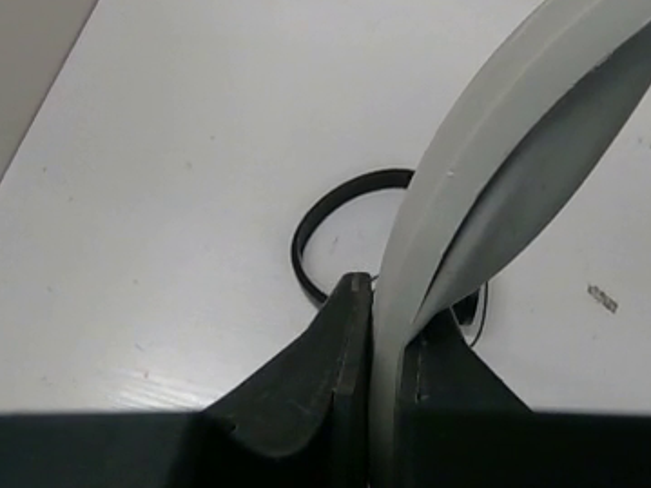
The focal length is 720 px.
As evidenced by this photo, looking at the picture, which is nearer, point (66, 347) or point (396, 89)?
point (66, 347)

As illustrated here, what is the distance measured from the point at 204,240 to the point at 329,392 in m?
0.566

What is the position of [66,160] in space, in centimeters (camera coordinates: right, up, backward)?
(-23.2, 7.6, -68.0)

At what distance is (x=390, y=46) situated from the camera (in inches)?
27.69

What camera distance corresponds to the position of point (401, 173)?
630 millimetres

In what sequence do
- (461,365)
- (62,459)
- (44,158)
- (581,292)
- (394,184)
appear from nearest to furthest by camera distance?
1. (62,459)
2. (461,365)
3. (581,292)
4. (394,184)
5. (44,158)

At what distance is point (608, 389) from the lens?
0.570 meters

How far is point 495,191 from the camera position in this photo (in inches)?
3.89

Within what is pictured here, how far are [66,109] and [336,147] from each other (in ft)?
0.840

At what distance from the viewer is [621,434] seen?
0.032 meters

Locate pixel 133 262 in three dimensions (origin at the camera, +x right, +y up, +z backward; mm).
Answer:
(-162, -15, -640)

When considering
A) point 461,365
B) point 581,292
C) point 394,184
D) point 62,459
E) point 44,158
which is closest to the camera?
point 62,459

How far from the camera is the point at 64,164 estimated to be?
2.225ft

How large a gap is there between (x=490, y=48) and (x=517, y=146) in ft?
2.114

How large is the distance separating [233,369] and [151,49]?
1.080 feet

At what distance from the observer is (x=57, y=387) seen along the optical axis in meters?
0.606

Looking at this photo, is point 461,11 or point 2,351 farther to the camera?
point 461,11

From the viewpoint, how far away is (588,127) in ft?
0.322

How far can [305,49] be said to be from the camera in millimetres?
708

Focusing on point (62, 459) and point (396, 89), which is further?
point (396, 89)

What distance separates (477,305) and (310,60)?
292 millimetres

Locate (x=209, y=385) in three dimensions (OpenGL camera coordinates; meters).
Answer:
(-0.091, -0.114, -0.597)
